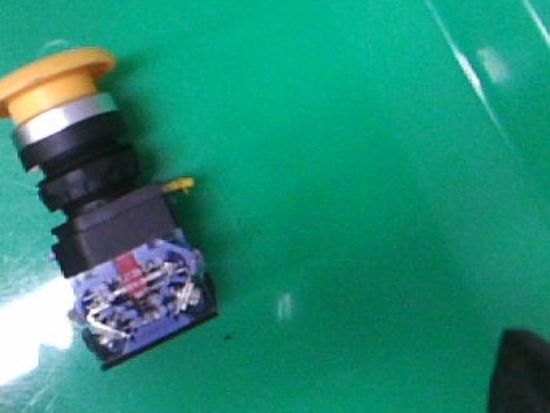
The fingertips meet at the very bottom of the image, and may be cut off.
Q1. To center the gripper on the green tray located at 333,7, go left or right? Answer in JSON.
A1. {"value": "right"}

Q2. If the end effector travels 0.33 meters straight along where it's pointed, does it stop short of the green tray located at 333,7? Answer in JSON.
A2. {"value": false}

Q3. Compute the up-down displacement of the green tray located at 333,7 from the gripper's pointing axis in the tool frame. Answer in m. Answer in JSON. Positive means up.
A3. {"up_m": 0.035}

